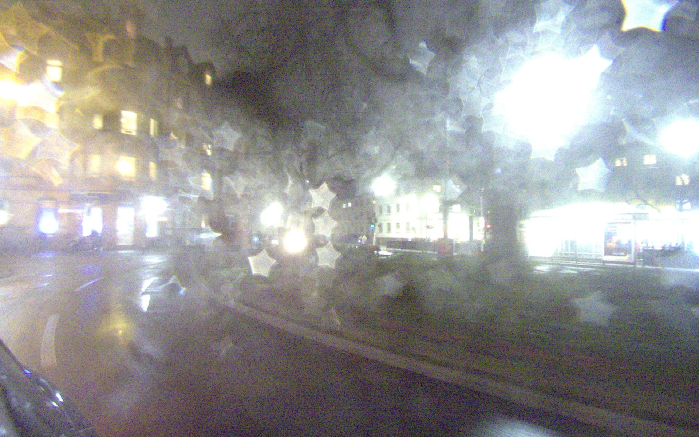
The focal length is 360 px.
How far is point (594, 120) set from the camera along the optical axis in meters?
8.86

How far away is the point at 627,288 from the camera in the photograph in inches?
238

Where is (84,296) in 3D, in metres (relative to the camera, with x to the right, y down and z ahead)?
(-5.87, 1.73, 8.21)

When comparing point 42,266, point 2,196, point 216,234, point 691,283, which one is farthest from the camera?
point 216,234

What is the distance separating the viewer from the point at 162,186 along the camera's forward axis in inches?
1265

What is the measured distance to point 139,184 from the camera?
2935 cm

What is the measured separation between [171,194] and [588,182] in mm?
54023

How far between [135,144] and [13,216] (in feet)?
34.3

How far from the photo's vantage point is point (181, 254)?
25.7 metres

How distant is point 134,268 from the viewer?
14.9 meters

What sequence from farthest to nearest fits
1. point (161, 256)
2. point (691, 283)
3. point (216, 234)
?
point (216, 234) → point (161, 256) → point (691, 283)

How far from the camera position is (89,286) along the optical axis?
9.71 metres

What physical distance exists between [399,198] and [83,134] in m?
43.1

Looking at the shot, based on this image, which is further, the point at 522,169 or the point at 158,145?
the point at 522,169

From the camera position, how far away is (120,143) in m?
28.2

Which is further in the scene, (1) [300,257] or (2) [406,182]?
(2) [406,182]

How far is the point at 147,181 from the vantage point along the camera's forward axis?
30269 millimetres

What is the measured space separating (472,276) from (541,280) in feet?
5.18

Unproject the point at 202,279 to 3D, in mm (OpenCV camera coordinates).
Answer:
(-4457, 1893, 11404)

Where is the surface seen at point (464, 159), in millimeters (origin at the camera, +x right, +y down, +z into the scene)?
(18658, -8719, 56265)

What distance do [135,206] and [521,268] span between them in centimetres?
3041

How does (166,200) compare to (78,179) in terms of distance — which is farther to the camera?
(166,200)

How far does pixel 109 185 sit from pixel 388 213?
4297 centimetres
